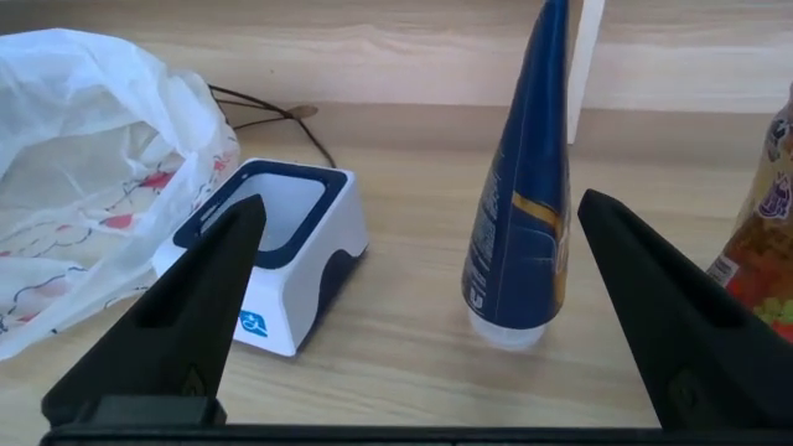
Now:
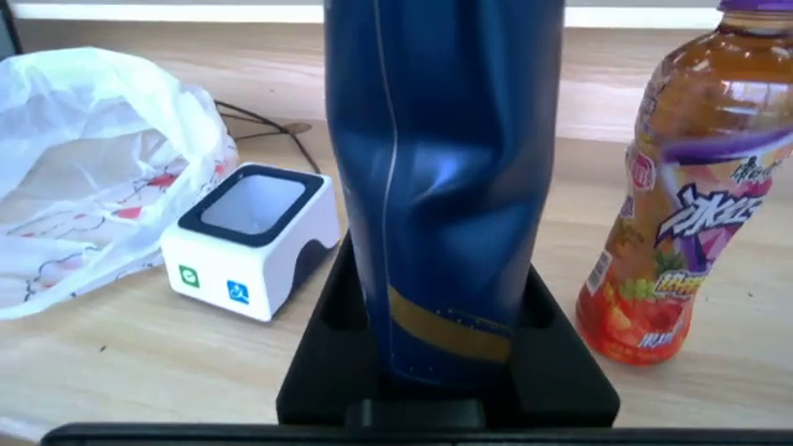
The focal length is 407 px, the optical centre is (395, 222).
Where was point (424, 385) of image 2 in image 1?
moved
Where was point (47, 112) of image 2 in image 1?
[18, 107]
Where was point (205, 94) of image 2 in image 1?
[196, 79]
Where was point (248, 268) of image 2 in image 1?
[264, 295]
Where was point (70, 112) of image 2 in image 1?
[44, 106]
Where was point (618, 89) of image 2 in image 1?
[673, 50]
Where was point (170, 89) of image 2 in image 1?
[156, 74]
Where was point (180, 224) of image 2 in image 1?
[176, 242]
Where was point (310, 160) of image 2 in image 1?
[322, 149]
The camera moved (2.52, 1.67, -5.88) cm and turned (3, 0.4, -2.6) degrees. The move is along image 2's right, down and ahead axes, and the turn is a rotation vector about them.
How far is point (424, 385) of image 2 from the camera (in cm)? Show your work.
Match in image 1: it moved, so can't triangulate
Estimated depth ≈ 7.0 cm
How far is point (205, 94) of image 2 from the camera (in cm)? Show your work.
Match in image 1: (196, 79)
Lens distortion: small
With the camera's turn undone = (196, 79) rotated by (-3, -0.4, 2.6) degrees = (202, 93)
Shift in x = 202 - 205 = -3 px, too small to triangulate
Estimated depth ≈ 48.1 cm
